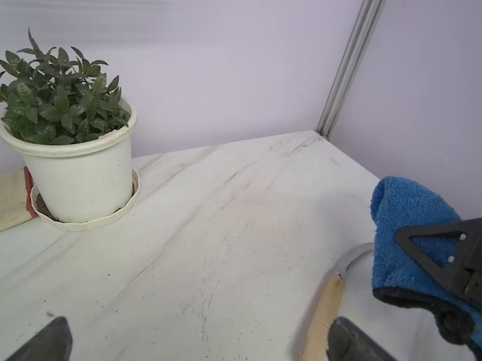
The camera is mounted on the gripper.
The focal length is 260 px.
left or right: which way does the handle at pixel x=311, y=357 go to reach the blue fluffy microfibre rag?
right
In the image, is the blue fluffy microfibre rag down or up with respect to the handle?
up
